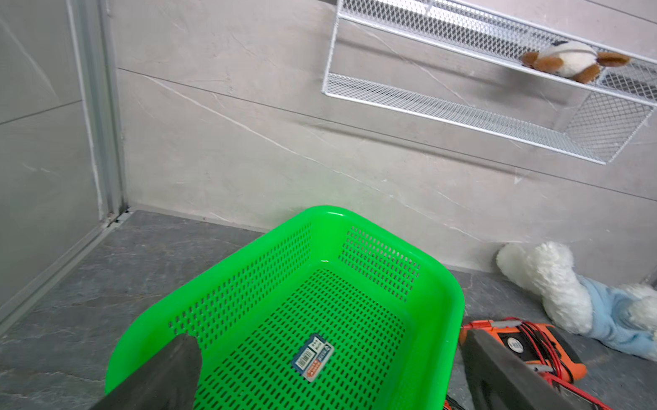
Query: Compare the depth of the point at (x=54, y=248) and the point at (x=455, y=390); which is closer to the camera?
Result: The point at (x=455, y=390)
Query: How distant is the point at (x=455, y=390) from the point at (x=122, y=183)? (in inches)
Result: 25.3 inches
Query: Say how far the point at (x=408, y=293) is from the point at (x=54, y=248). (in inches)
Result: 22.4 inches
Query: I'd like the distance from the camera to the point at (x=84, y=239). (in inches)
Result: 19.8 inches
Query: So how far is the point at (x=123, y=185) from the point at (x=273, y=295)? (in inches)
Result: 14.5 inches
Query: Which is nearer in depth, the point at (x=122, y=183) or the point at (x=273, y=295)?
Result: The point at (x=273, y=295)
